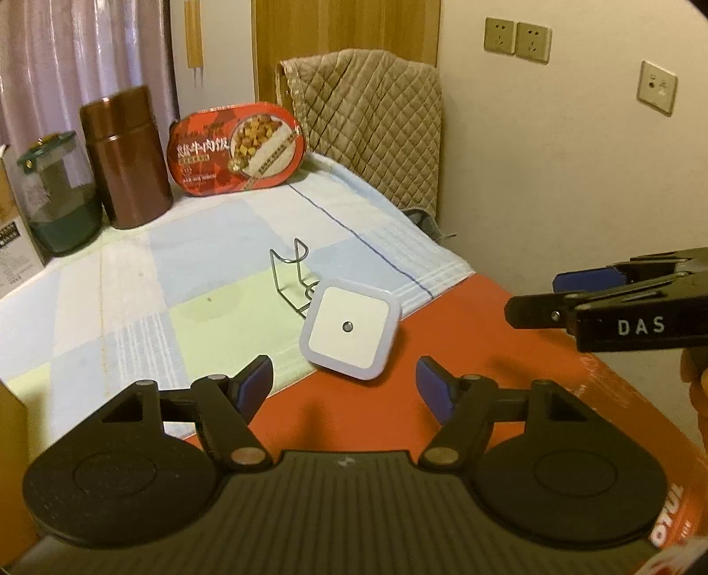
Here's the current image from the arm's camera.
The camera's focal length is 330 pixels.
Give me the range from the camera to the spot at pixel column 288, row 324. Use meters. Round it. Its depth is about 0.28 meters.
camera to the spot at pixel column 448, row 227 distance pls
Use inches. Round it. It's 37 inches away.
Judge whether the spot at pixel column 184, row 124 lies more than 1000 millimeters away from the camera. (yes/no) no
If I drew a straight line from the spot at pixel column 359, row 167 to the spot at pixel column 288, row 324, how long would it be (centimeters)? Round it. Around 47 centimeters.
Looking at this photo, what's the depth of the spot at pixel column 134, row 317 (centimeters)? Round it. Approximately 27 centimeters.
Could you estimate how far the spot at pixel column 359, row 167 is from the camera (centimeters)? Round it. Depth: 65 centimeters.
